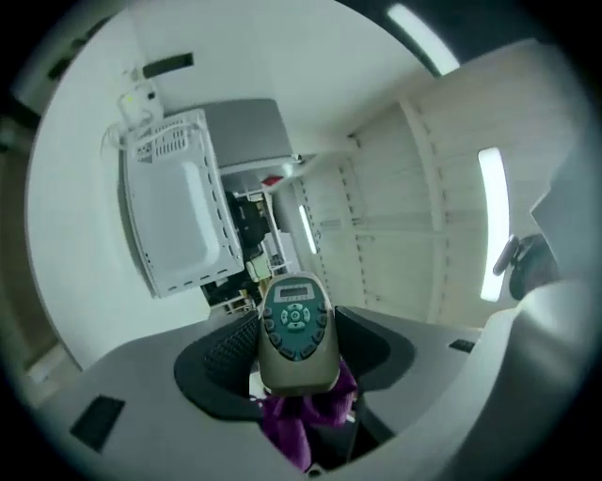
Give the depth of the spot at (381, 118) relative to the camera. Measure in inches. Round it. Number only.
51
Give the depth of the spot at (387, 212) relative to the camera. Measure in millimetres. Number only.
1881
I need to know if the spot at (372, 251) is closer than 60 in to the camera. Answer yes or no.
no
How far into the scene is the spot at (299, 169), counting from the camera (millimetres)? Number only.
2087
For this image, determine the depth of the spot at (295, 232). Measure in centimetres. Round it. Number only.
425
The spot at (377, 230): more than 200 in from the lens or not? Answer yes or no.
no
